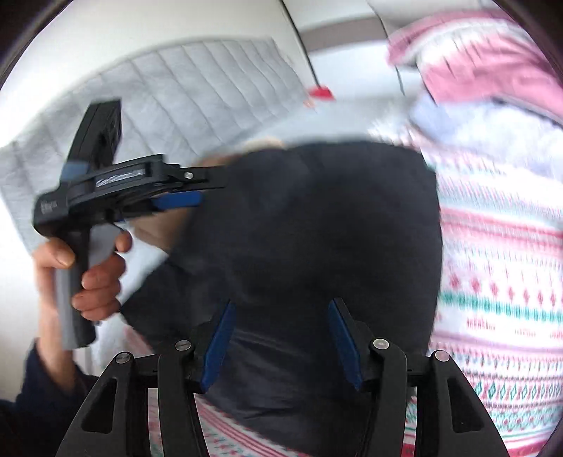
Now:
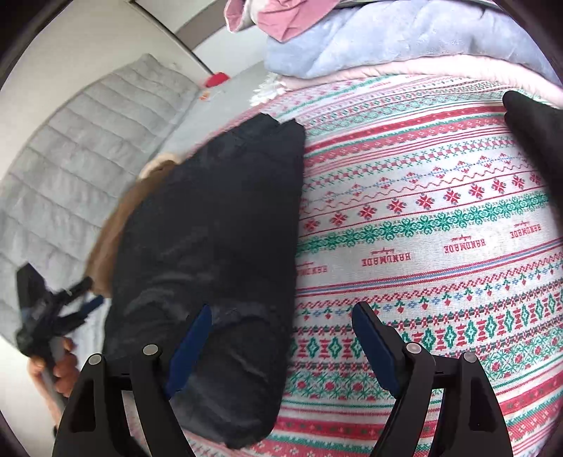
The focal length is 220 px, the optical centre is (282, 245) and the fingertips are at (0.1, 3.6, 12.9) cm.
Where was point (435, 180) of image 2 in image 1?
[527, 280]
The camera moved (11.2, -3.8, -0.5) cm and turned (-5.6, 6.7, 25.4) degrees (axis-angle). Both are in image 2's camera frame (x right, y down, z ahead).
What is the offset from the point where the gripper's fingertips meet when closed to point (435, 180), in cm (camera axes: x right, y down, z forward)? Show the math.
In image 1: (527, 280)
Lens distortion: too large to triangulate
Depth ≈ 16.0 cm
Right of the camera ≈ 14.2 cm
Down from the camera ≈ -6.1 cm
Offset = (right, down, depth) − fingertips = (14.2, -6.1, 16.0) − (0.1, 3.6, 12.9) = (14.1, -9.7, 3.1) cm
Would closing now pinch that exact spot? no
